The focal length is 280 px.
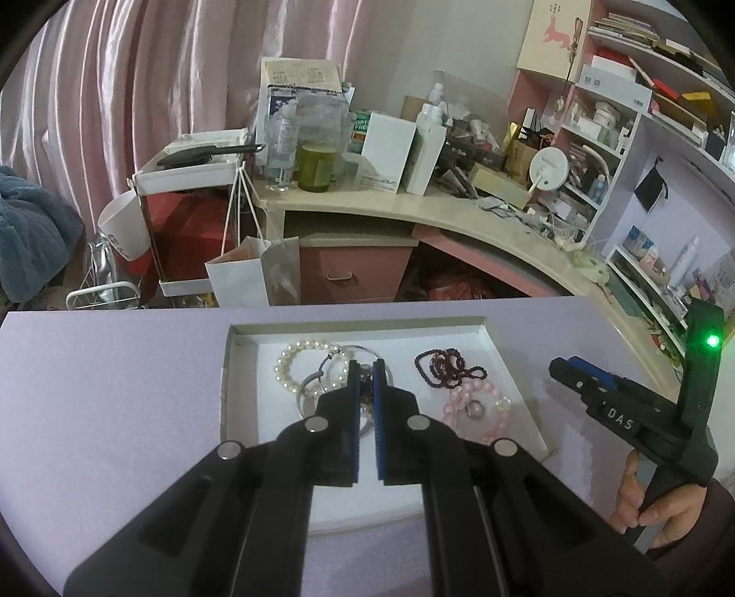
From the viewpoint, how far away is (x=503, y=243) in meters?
0.628

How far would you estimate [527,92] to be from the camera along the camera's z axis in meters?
0.807

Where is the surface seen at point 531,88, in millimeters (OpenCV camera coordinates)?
(707, -908, 792)

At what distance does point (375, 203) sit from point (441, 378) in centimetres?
44.1

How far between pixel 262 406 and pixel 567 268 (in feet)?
2.571

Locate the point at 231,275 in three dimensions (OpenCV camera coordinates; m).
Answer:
(-0.255, -0.047, 0.489)

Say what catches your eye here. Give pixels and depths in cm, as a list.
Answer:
- white paper bag [252,276]: 49.6 cm
- cluttered curved desk [413,207]: 64.2 cm

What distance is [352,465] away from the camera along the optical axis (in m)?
0.064

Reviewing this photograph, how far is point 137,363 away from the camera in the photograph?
21.0cm

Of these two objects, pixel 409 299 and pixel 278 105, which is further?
pixel 409 299

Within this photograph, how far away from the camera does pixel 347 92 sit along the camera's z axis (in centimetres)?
56.8

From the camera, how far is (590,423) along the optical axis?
265mm

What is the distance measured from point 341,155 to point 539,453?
651 mm

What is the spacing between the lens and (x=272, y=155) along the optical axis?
493 millimetres

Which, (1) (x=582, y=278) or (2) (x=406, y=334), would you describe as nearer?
(2) (x=406, y=334)

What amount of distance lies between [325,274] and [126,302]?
1.718ft

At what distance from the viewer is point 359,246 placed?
670 mm
